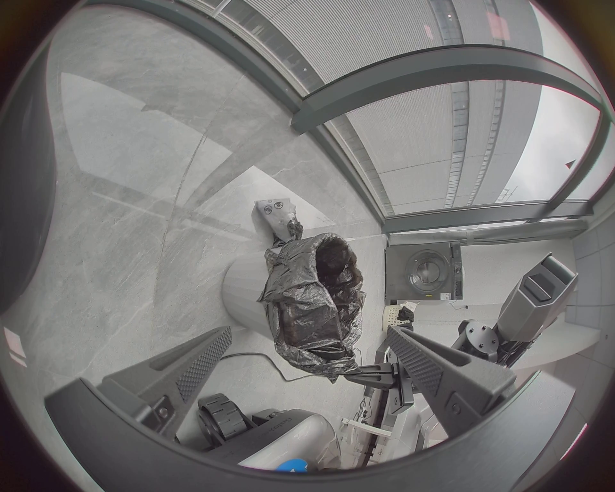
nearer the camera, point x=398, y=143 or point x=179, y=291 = point x=179, y=291
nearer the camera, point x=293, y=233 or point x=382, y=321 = point x=293, y=233
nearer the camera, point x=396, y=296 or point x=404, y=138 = point x=404, y=138
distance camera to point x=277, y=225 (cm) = 44.6
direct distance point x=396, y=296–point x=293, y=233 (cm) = 157.6
